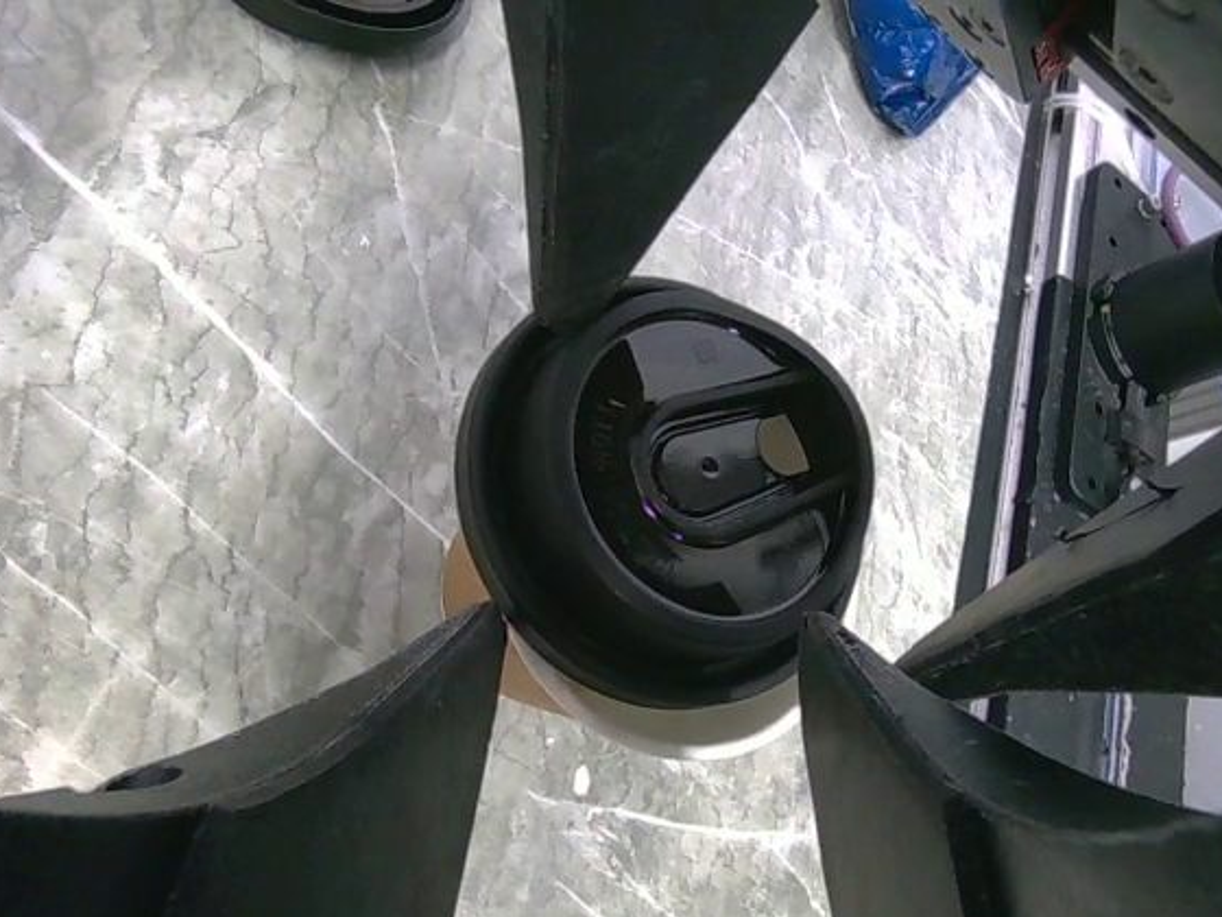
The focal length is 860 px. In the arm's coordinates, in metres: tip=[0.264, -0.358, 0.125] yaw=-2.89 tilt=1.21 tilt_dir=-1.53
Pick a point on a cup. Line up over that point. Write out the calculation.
Cup: pixel (642, 732)
Going straight down, the gripper lands at: (648, 630)
Error right in the image ≈ 0.007 m
Error up in the image ≈ -0.016 m
Image right, in the arm's axes = (cos(yaw), sin(yaw)) = (cos(-2.89), sin(-2.89)) = (-0.969, -0.249)
Image up, in the arm's axes = (-sin(yaw), cos(yaw)) = (0.249, -0.969)
Move = error right · image right + error up · image up = 0.007 · (-0.969, -0.249) + (-0.016) · (0.249, -0.969) = (-0.011, 0.014) m
New position = tip + move = (0.264, -0.358) + (-0.011, 0.014) = (0.253, -0.344) m
Length of the move = √((-0.011)² + 0.014²) = 0.018 m
Lined up already (within 0.02 m)? 0.018 < 0.02, so yes
